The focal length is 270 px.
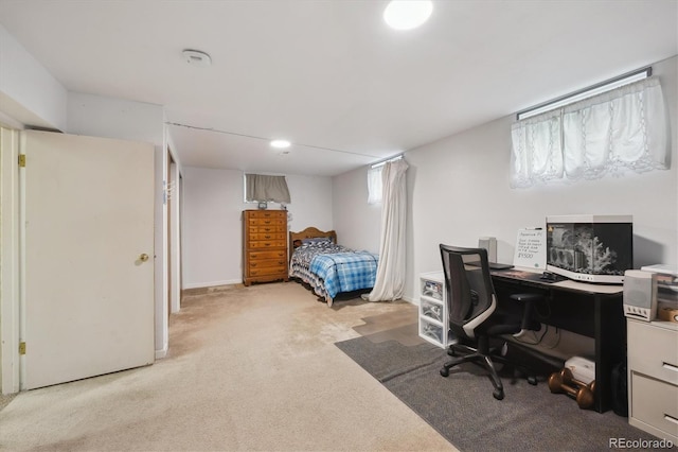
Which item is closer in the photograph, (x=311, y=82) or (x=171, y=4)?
(x=171, y=4)

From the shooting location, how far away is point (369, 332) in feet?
10.0

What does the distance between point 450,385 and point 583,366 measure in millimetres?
910

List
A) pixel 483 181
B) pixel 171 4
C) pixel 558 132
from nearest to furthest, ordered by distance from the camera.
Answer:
1. pixel 171 4
2. pixel 558 132
3. pixel 483 181

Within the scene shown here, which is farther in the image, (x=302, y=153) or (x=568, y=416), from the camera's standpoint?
(x=302, y=153)

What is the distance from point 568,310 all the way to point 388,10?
2641 mm

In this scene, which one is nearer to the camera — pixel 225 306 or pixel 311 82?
pixel 311 82

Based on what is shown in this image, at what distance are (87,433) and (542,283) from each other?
3.07 m

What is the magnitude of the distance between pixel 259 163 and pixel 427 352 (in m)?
4.13

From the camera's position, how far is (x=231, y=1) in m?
1.37

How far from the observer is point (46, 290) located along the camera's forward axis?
207cm

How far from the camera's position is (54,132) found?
7.13 ft

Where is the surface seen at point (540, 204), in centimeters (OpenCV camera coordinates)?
(191, -21, 259)

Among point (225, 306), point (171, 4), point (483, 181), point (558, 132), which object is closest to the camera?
point (171, 4)

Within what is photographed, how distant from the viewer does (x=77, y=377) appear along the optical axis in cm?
215

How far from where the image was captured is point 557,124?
96.0 inches

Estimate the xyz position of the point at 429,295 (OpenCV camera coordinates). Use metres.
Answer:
(0.98, 0.75, 2.95)

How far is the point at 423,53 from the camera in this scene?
1806mm

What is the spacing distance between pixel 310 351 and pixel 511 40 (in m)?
2.84

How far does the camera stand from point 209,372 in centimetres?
226

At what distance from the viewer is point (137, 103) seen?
2453 mm

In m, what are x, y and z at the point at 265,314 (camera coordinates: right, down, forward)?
(-0.99, 1.19, 3.68)

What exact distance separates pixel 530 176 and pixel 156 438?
138 inches
